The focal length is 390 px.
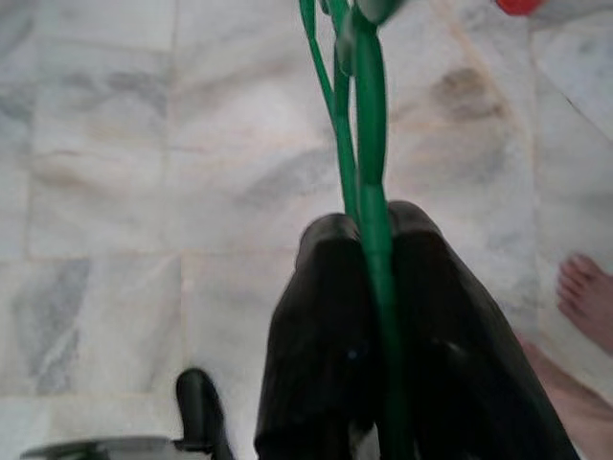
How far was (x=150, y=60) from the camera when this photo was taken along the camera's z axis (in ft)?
2.50

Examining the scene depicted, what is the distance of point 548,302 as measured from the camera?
627 mm

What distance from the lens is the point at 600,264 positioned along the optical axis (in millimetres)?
624

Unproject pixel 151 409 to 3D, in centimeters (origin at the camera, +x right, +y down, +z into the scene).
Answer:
(-26.4, 32.0, 66.3)

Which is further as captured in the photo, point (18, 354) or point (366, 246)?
point (18, 354)

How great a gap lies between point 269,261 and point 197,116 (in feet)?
1.00

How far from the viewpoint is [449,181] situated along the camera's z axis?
664 millimetres

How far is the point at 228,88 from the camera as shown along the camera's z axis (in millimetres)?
723

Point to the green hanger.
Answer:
[371,181]

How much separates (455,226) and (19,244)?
811mm

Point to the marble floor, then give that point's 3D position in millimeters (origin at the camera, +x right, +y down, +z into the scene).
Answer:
[144,191], at (-299, -62, 718)

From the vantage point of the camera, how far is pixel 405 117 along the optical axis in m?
0.68

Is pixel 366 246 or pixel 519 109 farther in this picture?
pixel 519 109

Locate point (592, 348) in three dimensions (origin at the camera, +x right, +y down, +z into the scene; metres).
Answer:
(0.459, 0.198, 0.611)

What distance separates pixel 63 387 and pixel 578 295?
0.89m

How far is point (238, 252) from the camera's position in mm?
679

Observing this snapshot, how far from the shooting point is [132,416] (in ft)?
2.19

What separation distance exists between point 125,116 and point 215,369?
0.51 metres
